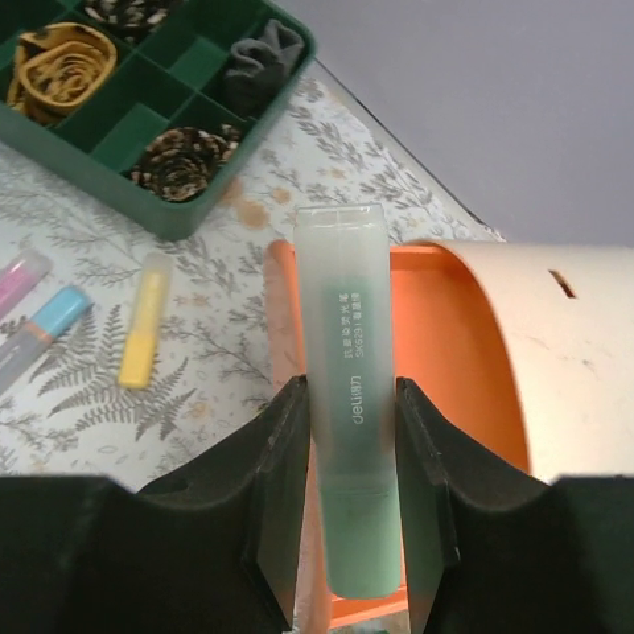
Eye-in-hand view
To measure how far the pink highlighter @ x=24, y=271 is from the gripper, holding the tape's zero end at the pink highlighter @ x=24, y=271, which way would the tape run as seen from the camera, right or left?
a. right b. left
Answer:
a
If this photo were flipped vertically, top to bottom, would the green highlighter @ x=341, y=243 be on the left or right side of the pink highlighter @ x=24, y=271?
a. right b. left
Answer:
a
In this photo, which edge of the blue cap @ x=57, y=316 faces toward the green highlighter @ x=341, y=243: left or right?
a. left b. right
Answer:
b
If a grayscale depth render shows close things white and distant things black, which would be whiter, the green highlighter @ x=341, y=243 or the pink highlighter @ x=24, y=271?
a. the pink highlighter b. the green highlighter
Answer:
b
